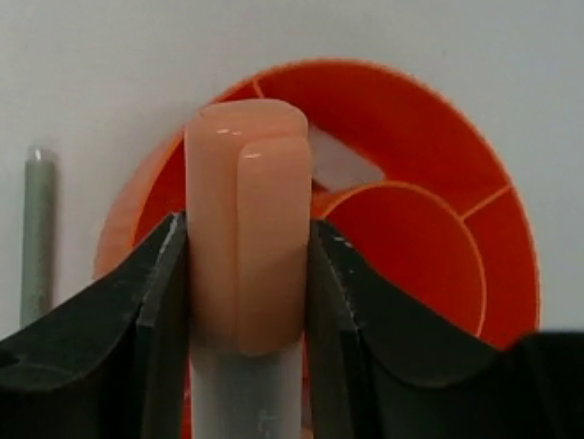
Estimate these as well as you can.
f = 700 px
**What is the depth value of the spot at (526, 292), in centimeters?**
25.5 centimeters.

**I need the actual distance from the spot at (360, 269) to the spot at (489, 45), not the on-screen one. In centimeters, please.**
30.0 centimeters.

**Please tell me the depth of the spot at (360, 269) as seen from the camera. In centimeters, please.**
11.1 centimeters.

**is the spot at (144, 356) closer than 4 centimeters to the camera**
No.

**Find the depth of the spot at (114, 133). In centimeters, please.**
28.9 centimeters.

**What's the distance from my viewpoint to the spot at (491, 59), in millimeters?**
376 millimeters.

